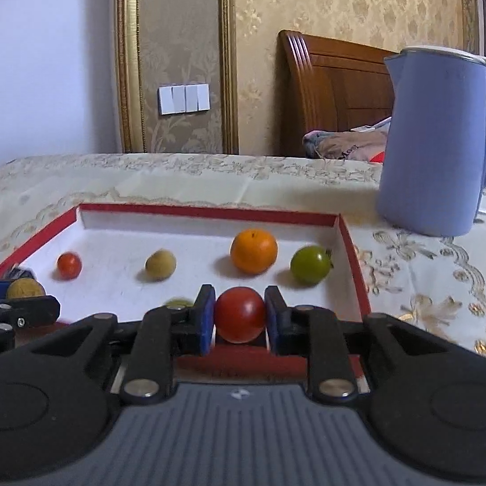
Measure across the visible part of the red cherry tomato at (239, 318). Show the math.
Real size ≈ 2.2 cm
Edge pixels: (239, 286), (239, 343)
Size in pixels = 343 - 286 = 57 px
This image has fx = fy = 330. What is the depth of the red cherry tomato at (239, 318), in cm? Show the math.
Distance = focal length * real size / size in pixels = 330 * 2.2 / 57 = 12.7 cm
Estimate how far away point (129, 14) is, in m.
0.83
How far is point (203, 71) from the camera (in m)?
1.03
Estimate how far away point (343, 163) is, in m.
0.64
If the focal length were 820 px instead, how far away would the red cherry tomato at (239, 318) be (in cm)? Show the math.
Distance = focal length * real size / size in pixels = 820 * 2.2 / 57 = 31.6 cm
